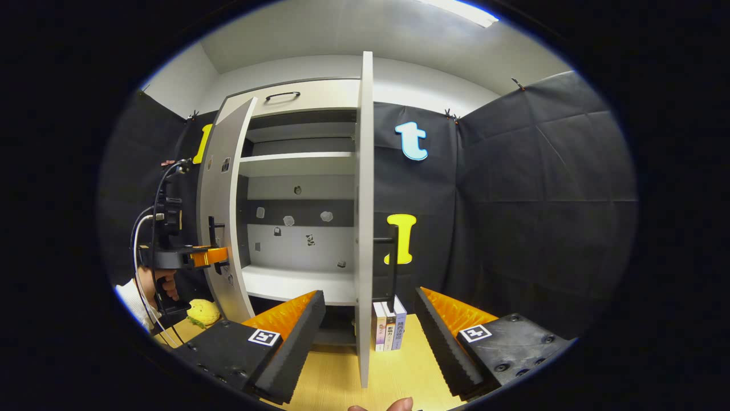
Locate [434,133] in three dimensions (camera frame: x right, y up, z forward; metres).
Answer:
(0.417, 0.532, 0.973)

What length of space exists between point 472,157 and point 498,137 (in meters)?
0.226

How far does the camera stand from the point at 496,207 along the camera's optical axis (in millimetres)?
691

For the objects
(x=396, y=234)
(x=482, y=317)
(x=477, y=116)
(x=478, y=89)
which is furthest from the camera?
(x=478, y=89)

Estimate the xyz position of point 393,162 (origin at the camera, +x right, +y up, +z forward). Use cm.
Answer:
(14.5, 28.3, 92.3)

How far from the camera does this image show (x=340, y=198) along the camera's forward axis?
0.703 m

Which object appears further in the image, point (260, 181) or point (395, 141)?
point (395, 141)

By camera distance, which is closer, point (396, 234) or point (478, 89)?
point (396, 234)

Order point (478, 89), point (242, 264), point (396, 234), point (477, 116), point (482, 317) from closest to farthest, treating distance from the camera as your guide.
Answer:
point (482, 317)
point (396, 234)
point (242, 264)
point (477, 116)
point (478, 89)

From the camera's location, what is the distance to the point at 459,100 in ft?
3.390

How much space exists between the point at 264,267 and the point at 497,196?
1.087 m

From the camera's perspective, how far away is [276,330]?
0.237 feet

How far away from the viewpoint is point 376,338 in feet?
1.527

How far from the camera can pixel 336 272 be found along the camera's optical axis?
2.201ft

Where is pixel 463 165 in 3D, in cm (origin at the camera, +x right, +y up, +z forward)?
(56.9, 29.7, 93.3)

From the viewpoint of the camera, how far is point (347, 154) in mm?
445

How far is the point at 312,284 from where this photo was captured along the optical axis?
1.761 ft

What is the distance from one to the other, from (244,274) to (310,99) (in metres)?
0.694

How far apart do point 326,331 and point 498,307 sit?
0.749 m

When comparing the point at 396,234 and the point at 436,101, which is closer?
the point at 396,234

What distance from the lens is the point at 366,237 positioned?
0.181 m

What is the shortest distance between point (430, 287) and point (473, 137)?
101.2cm

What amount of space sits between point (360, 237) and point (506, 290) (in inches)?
31.79
